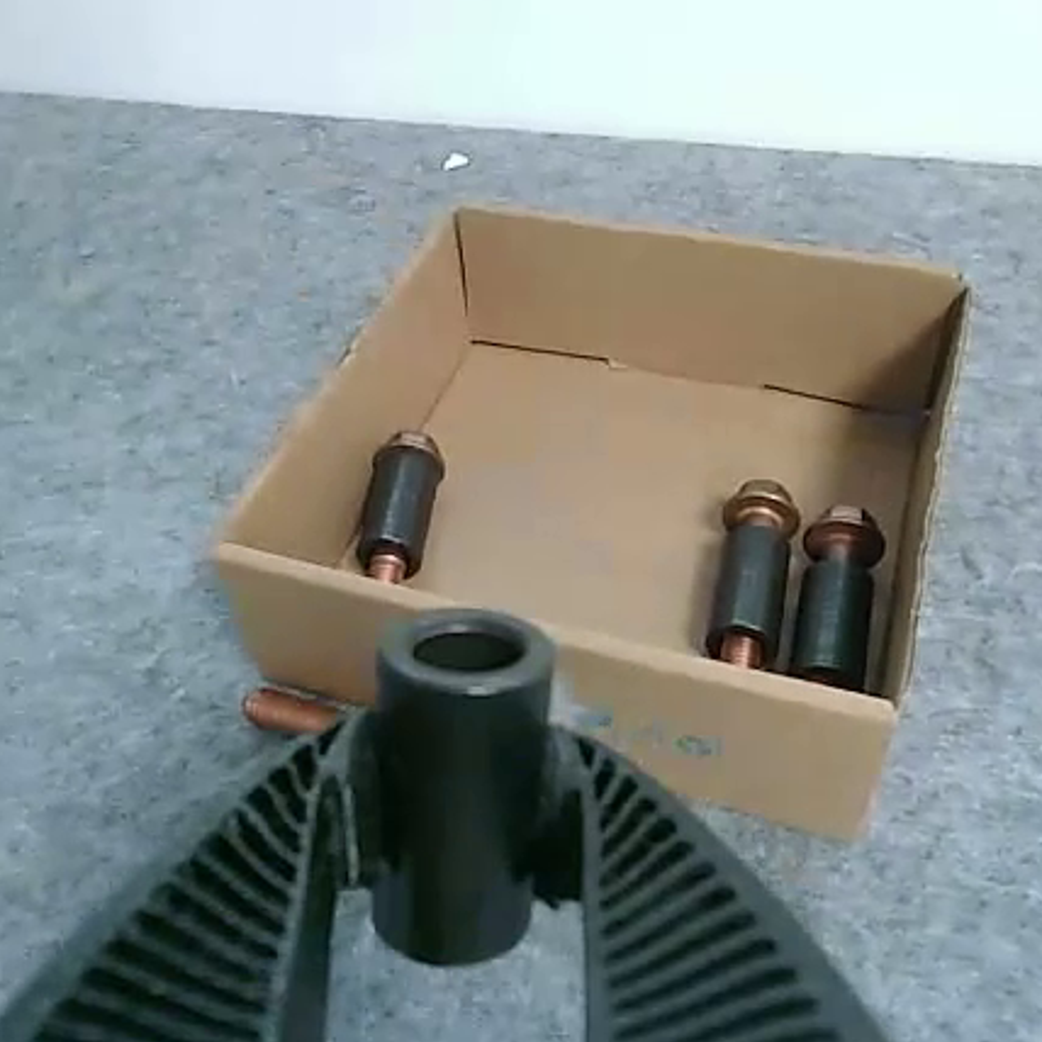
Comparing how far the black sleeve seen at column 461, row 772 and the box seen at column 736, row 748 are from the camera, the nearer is the black sleeve.
